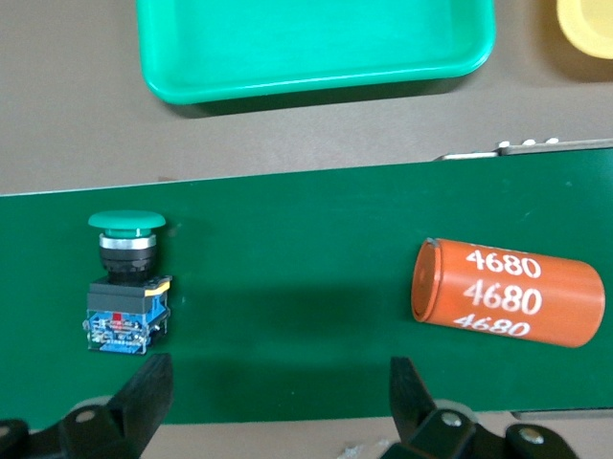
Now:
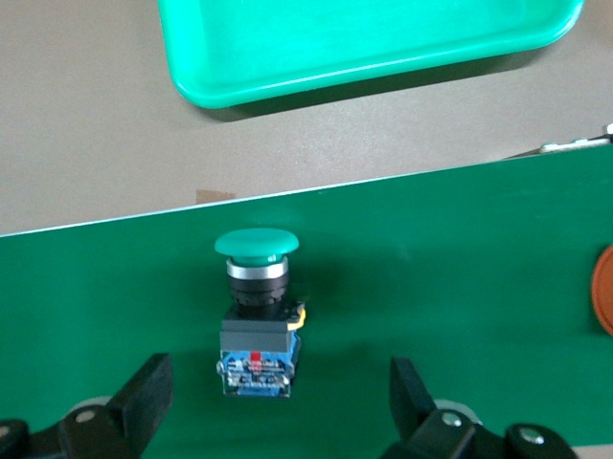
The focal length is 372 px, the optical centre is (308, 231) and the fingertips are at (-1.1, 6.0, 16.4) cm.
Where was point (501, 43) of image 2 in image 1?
[428, 69]
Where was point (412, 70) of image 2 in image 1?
[351, 85]
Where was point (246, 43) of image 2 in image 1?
[214, 51]
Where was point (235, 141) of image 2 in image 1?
[196, 135]
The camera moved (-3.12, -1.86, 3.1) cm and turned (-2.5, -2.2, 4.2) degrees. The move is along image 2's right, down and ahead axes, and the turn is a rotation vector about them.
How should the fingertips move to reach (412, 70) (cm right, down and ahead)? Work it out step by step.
Same point in image 1: (351, 85)
Lens distortion: small
Without the rotation = (351, 85) rotated by (2.5, 2.2, -4.2) degrees = (355, 62)
Parallax in x = 355 - 412 = -57 px
Pixels from centre = 355 - 308 = 47 px
Depth = (focal length * move right - pixels from centre * move ahead) / parallax = (372 * (-3.12) - 47 * 3.1) / (-57) = (-1160.64 - 145.7) / (-57) = -1306.34 / (-57) = 22.9 cm
Right of the camera = (x - centre x) * depth / focal length = (412 - 308) * 22.9 / 372 = 6.4 cm
Down from the camera = (y - centre y) * depth / focal length = (70 - 231) * 22.9 / 372 = -9.9 cm
Offset = (right, down, depth) - fingertips = (6.4, -9.9, 22.9) - (-1.1, 6.0, 16.4) = (7.5, -15.9, 6.5) cm
Between the fingers? no
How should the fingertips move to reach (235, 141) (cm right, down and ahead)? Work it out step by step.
Same point in image 1: (196, 135)
Lens distortion: small
Without the rotation = (196, 135) rotated by (2.5, 2.2, -4.2) degrees = (203, 127)
Parallax in x = 203 - 235 = -32 px
Pixels from centre = 203 - 308 = -105 px
Depth = (focal length * move right - pixels from centre * move ahead) / parallax = (372 * (-3.12) - (-105) * 3.1) / (-32) = (-1160.64 - (-325.5)) / (-32) = -835.14 / (-32) = 26.1 cm
Right of the camera = (x - centre x) * depth / focal length = (235 - 308) * 26.1 / 372 = -5.1 cm
Down from the camera = (y - centre y) * depth / focal length = (141 - 231) * 26.1 / 372 = -6.3 cm
Offset = (right, down, depth) - fingertips = (-5.1, -6.3, 26.1) - (-1.1, 6.0, 16.4) = (-4.0, -12.3, 9.7) cm
Between the fingers? no
